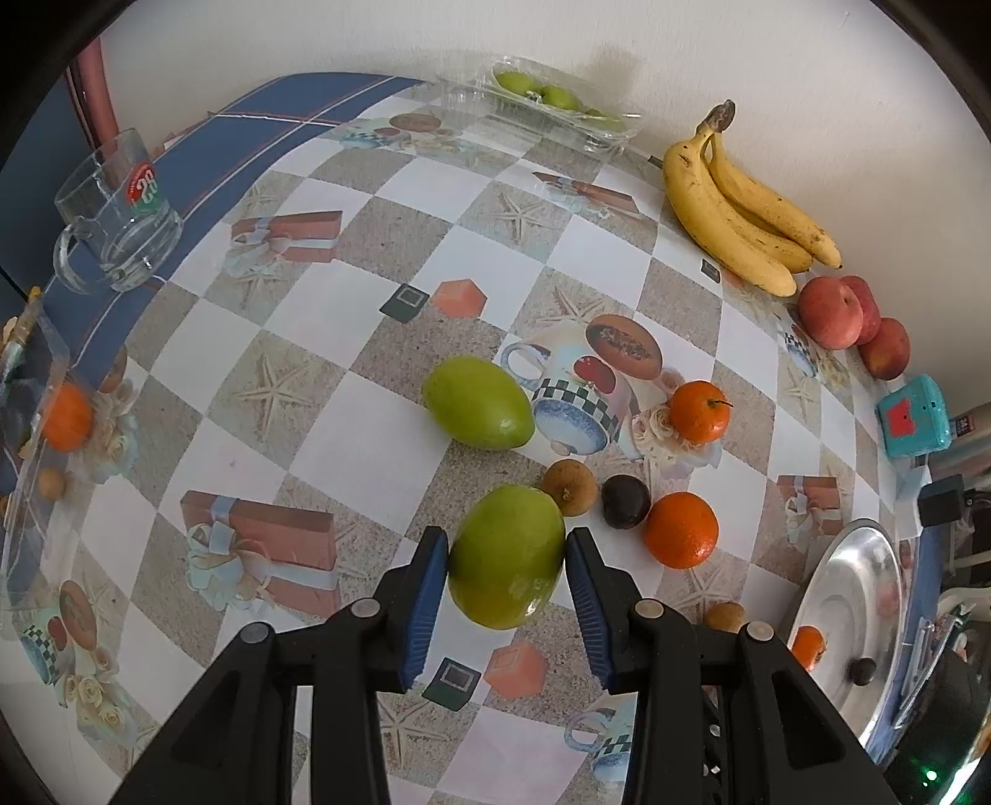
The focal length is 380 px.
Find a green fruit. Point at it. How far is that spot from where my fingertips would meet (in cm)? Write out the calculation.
Where the fingertips would meet: at (501, 535), depth ≈ 13.1 cm
Green fruit: at (506, 556), depth ≈ 10.7 cm
Ahead = object depth − fingertip depth = 10.7 − 13.1 = -2.4 cm
Right of the fingertips ≈ 0.2 cm
Down from the fingertips ≈ 0.0 cm
Straight-line distance = √(ahead² + right² + down²) = √((-2.4)² + 0.2² + 0.0²) = 2.4 cm
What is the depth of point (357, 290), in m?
0.20
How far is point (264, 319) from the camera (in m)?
0.19
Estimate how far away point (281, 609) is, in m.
0.14
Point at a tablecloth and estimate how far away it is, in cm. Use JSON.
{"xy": [347, 446], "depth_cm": 17.6}
